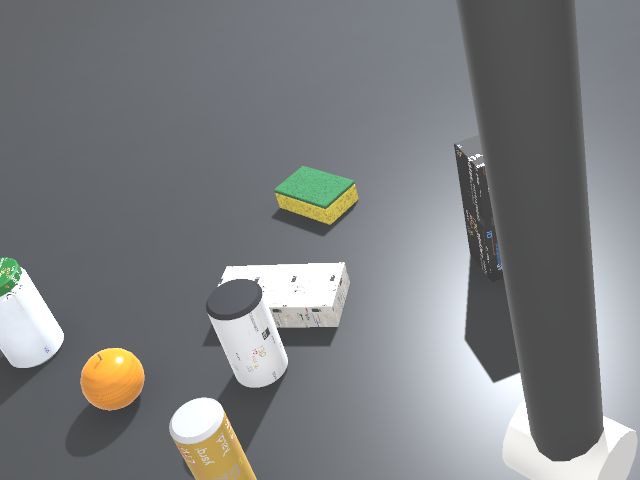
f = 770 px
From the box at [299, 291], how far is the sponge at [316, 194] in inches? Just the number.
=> 8.3
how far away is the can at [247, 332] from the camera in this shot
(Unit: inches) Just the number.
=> 33.6
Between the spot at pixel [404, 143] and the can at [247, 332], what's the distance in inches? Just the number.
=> 20.8
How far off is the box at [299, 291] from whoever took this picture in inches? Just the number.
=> 38.4
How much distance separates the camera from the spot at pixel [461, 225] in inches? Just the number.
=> 41.8
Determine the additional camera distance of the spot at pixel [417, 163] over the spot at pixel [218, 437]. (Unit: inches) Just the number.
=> 19.4
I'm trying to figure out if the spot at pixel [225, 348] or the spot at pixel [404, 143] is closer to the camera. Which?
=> spot at pixel [225, 348]
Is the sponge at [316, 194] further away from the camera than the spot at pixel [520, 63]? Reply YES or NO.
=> YES.
